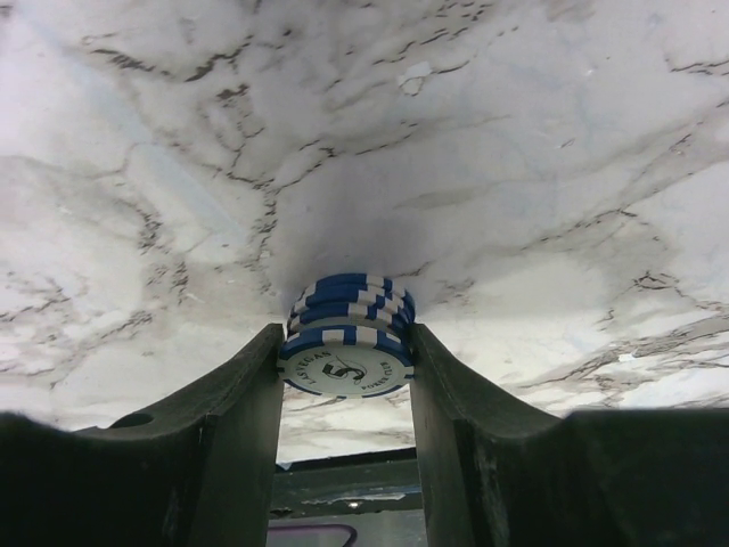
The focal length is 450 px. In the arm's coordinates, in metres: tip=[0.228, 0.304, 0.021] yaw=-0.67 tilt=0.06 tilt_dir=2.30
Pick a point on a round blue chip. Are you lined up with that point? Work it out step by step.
Round blue chip: pixel (345, 359)
Spot straight below the gripper: (349, 335)
Offset right in the picture ≈ 0.001 m
Offset up in the picture ≈ 0.015 m (measured in the arm's xy plane; from this camera angle, the point appears below the landing spot)
Picture right, in the arm's axes = (cos(yaw), sin(yaw)) = (cos(-0.67), sin(-0.67)) = (0.784, -0.621)
Picture up, in the arm's axes = (-sin(yaw), cos(yaw)) = (0.621, 0.784)
Move = offset right · picture right + offset up · picture up = 0.001 · (0.784, -0.621) + 0.015 · (0.621, 0.784) = (0.010, 0.011) m
Goal = tip + move = (0.228, 0.304) + (0.010, 0.011) = (0.238, 0.315) m
Length of the move = √(0.010² + 0.011²) = 0.015 m
Lined up (within 0.02 m)? 0.015 < 0.02, so yes
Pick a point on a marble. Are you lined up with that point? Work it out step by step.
Marble: pixel (515, 158)
Spot straight below the gripper: (349, 335)
Offset right in the picture ≈ 0.041 m
Offset up in the picture ≈ 0.064 m
Picture right, in the arm's axes = (cos(yaw), sin(yaw)) = (cos(-0.67), sin(-0.67)) = (0.784, -0.621)
Picture up, in the arm's axes = (-sin(yaw), cos(yaw)) = (0.621, 0.784)
Move = offset right · picture right + offset up · picture up = 0.041 · (0.784, -0.621) + 0.064 · (0.621, 0.784) = (0.072, 0.025) m
Goal = tip + move = (0.228, 0.304) + (0.072, 0.025) = (0.300, 0.329) m
Length of the move = √(0.072² + 0.025²) = 0.076 m
Lined up (within 0.02 m)? 0.076 ≥ 0.02, so no
